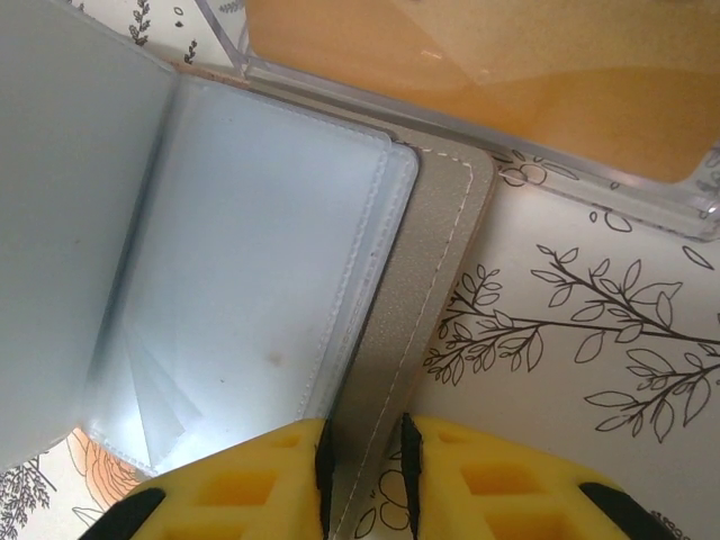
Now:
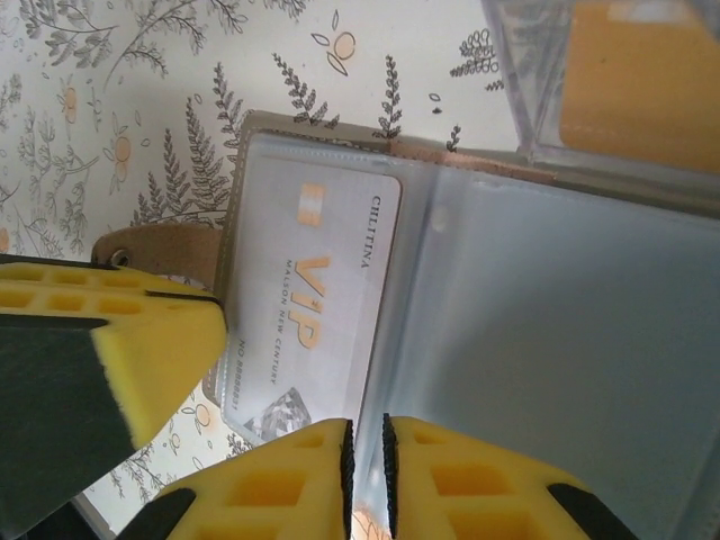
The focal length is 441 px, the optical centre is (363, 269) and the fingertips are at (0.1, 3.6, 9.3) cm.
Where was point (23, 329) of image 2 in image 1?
out of view
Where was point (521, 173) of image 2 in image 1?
[230, 81]
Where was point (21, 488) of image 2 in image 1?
out of view
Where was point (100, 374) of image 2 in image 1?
out of view
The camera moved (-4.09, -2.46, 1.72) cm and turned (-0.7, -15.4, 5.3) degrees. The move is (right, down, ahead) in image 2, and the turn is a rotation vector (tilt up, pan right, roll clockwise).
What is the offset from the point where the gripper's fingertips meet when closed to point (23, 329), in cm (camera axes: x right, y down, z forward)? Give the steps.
Same point in image 1: out of view, so can't triangulate
Depth by eye ~ 9.1 cm
Right of the camera = (x - centre x) * depth / focal length = (23 - 363) * 9.1 / 441 = -7.0 cm
Down from the camera = (y - centre y) * depth / focal length = (329 - 269) * 9.1 / 441 = 1.2 cm
Offset = (right, down, depth) - fingertips = (-7.0, 1.2, 9.1) - (0.1, 3.6, 9.3) = (-7.1, -2.4, -0.2) cm
Between the fingers? no
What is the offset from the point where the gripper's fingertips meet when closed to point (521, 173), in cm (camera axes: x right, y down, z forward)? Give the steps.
Same point in image 1: (230, 81)
Lens distortion: small
With the camera's turn undone = (230, 81) rotated by (0.7, 15.4, -5.3) degrees = (336, 91)
Parallax in x = 336 - 521 = -185 px
Pixels from centre = 336 - 363 = -27 px
Depth = (focal length * move right - pixels from centre * move ahead) / parallax = (441 * (-4.09) - (-27) * 1.72) / (-185) = (-1803.69 - (-46.44)) / (-185) = -1757.25 / (-185) = 9.5 cm
Right of the camera = (x - centre x) * depth / focal length = (521 - 363) * 9.5 / 441 = 3.4 cm
Down from the camera = (y - centre y) * depth / focal length = (173 - 269) * 9.5 / 441 = -2.1 cm
Offset = (right, down, depth) - fingertips = (3.4, -2.1, 9.5) - (0.1, 3.6, 9.3) = (3.3, -5.7, 0.2) cm
Between the fingers? no
